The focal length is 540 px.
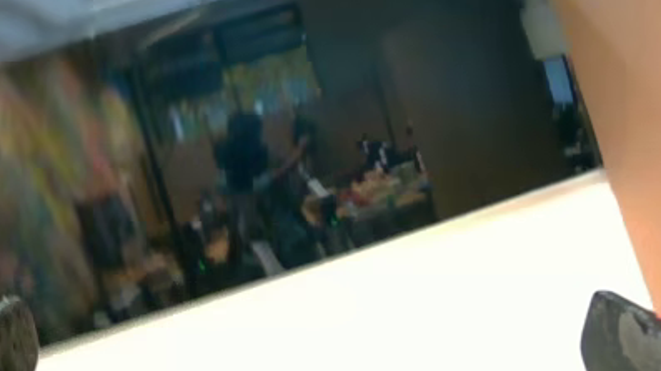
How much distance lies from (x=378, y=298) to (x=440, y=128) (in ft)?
1.08

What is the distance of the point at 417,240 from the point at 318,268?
0.499 feet

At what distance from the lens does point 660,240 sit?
2.503 feet

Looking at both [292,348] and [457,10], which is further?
[457,10]

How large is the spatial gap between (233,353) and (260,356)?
3.9cm

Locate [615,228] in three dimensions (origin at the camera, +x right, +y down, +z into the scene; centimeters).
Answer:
(44.3, 6.6, 87.0)

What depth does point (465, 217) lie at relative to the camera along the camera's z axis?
83.0 cm

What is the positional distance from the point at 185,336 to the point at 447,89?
59.6cm

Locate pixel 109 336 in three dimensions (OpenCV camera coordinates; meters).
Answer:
(-0.312, 0.213, 0.759)

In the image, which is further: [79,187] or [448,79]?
[448,79]

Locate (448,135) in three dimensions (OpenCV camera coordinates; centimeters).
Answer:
(20.9, -9.0, 96.9)

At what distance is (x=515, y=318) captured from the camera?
2.817 feet

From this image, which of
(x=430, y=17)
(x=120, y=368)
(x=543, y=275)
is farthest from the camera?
(x=430, y=17)

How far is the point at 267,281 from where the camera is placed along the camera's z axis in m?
0.79

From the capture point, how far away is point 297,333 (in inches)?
31.61

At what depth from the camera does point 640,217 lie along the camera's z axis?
781mm

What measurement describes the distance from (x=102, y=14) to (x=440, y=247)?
65.4 centimetres

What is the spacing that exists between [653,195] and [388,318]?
1.318 ft

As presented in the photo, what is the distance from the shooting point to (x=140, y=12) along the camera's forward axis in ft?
2.81

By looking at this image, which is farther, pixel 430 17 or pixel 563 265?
pixel 430 17

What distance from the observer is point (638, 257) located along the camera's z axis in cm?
80.6

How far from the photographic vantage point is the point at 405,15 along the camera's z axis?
36.91 inches

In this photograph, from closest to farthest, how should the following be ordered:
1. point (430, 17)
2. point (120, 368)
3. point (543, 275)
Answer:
point (120, 368)
point (543, 275)
point (430, 17)
